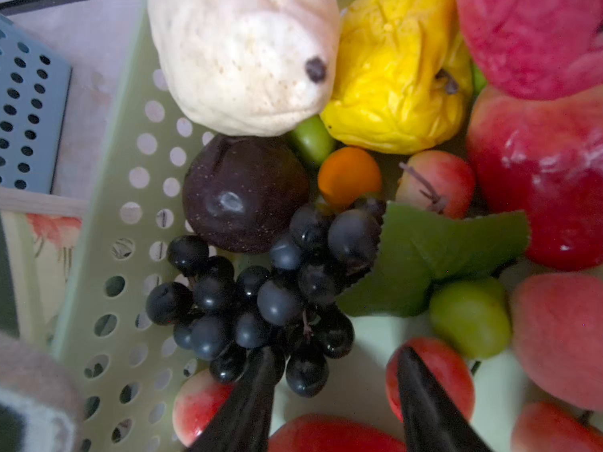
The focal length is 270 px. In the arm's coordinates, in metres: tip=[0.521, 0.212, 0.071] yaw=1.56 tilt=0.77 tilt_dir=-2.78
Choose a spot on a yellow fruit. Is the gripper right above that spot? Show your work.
Yellow fruit: at (394, 77)
Spot straight below the gripper: (345, 352)
Error right in the image ≈ 0.028 m
Error up in the image ≈ 0.090 m
Image right, in the arm's axes = (cos(yaw), sin(yaw)) = (cos(1.56), sin(1.56)) = (0.011, 1.000)
Image up, in the arm's axes = (-sin(yaw), cos(yaw)) = (-1.000, 0.011)
Move = error right × image right + error up × image up = 0.028 × (0.011, 1.000) + 0.090 × (-1.000, 0.011) = (-0.090, 0.029) m
New position = tip + move = (0.521, 0.212) + (-0.090, 0.029) = (0.431, 0.241) m
Distance to move = √((-0.090)² + 0.029²) = 0.095 m
Lined up (within 0.02 m)? 0.095 ≥ 0.02, so no
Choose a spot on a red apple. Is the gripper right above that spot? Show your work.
Red apple: at (568, 169)
Spot straight below the gripper: (345, 352)
Error right in the image ≈ 0.079 m
Error up in the image ≈ 0.058 m
Image right, in the arm's axes = (cos(yaw), sin(yaw)) = (cos(1.56), sin(1.56)) = (0.011, 1.000)
Image up, in the arm's axes = (-sin(yaw), cos(yaw)) = (-1.000, 0.011)
Move = error right × image right + error up × image up = 0.079 × (0.011, 1.000) + 0.058 × (-1.000, 0.011) = (-0.057, 0.080) m
New position = tip + move = (0.521, 0.212) + (-0.057, 0.080) = (0.464, 0.292) m
Distance to move = √((-0.057)² + 0.080²) = 0.098 m
Lined up (within 0.02 m)? 0.098 ≥ 0.02, so no
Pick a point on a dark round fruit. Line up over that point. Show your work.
Dark round fruit: at (244, 194)
Spot straight below the gripper: (345, 352)
Error right in the image ≈ -0.036 m
Error up in the image ≈ 0.059 m
Image right, in the arm's axes = (cos(yaw), sin(yaw)) = (cos(1.56), sin(1.56)) = (0.011, 1.000)
Image up, in the arm's axes = (-sin(yaw), cos(yaw)) = (-1.000, 0.011)
Move = error right × image right + error up × image up = -0.036 × (0.011, 1.000) + 0.059 × (-1.000, 0.011) = (-0.059, -0.035) m
New position = tip + move = (0.521, 0.212) + (-0.059, -0.035) = (0.462, 0.177) m
Distance to move = √((-0.059)² + (-0.035)²) = 0.069 m
Lined up to begin with (within 0.02 m)? 0.069 ≥ 0.02, so no
